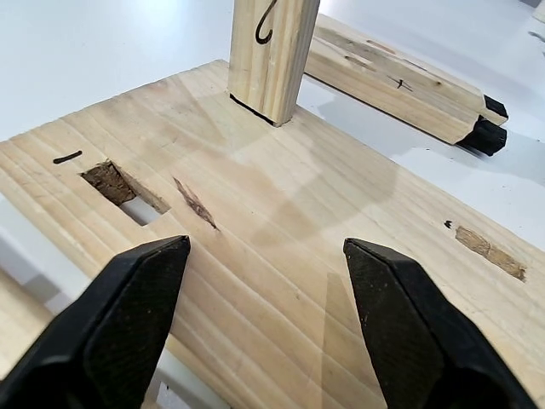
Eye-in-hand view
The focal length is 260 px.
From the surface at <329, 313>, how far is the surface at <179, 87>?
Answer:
Approximately 155 millimetres.
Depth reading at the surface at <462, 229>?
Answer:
Approximately 135 millimetres.
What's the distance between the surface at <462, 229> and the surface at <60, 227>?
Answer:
Approximately 181 millimetres.
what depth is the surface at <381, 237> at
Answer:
Approximately 123 millimetres.
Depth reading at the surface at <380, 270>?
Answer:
Approximately 73 millimetres.
